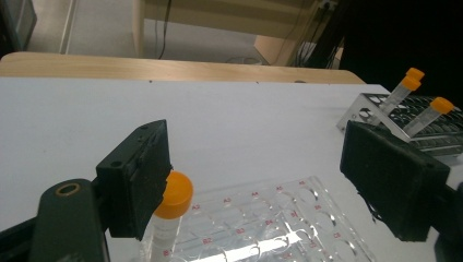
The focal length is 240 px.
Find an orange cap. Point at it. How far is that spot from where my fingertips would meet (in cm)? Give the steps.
Where the fingertips would meet: pixel (251, 146), depth ≈ 11.4 cm
Orange cap: pixel (174, 205), depth ≈ 10.2 cm
Ahead = object depth - fingertip depth = 10.2 - 11.4 = -1.2 cm
Right of the fingertips ≈ -3.4 cm
Down from the fingertips ≈ 2.5 cm
Straight-line distance = √(ahead² + right² + down²) = √((-1.2)² + (-3.4)² + 2.5²) = 4.4 cm
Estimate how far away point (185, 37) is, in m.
2.132
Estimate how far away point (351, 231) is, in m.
0.182
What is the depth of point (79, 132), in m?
0.265
